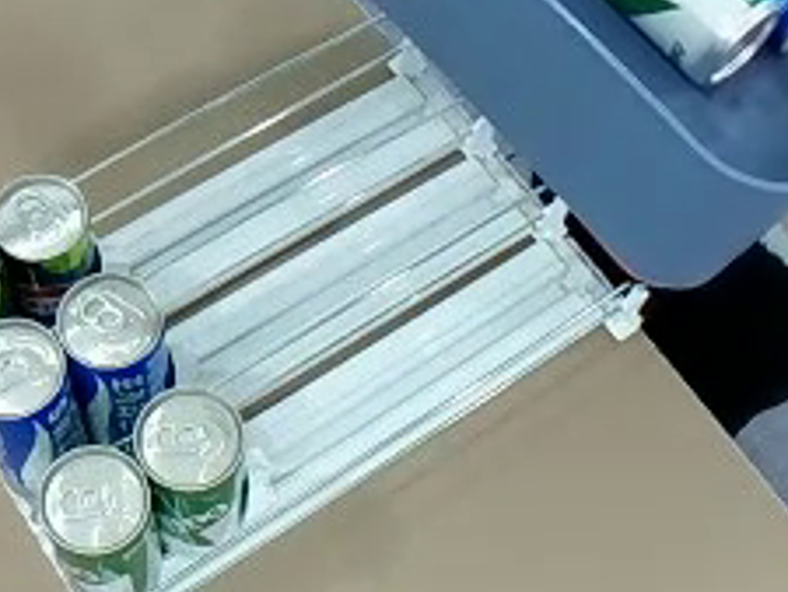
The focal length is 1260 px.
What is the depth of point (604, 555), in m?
0.710
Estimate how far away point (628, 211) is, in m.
0.499
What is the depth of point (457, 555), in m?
0.705
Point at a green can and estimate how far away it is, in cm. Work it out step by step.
Position in the image: (190, 443)
Edge pixels: (147, 472), (244, 465)
Size in pixels = √((244 - 147)² + (472 - 465)²) = 97 px
True size ≈ 4.5 cm
Depth = focal length × true size / size in pixels = 1260 × 4.5 / 97 = 58.5 cm
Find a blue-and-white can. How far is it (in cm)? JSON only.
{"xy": [12, 366], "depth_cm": 58.8}
